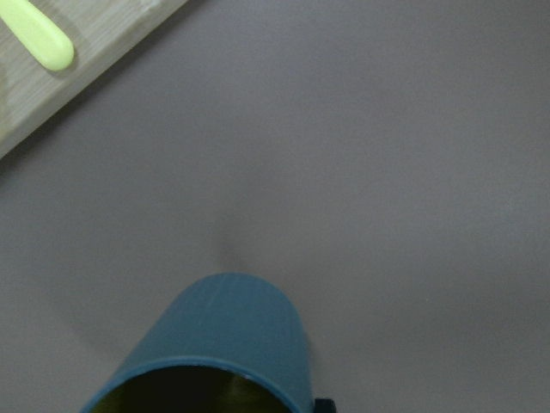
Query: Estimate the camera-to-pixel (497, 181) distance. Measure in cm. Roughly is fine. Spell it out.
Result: Twenty-four centimetres.
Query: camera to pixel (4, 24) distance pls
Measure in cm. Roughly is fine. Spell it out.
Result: Twenty-four centimetres.
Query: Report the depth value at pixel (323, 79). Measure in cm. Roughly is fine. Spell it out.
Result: Twenty-four centimetres.
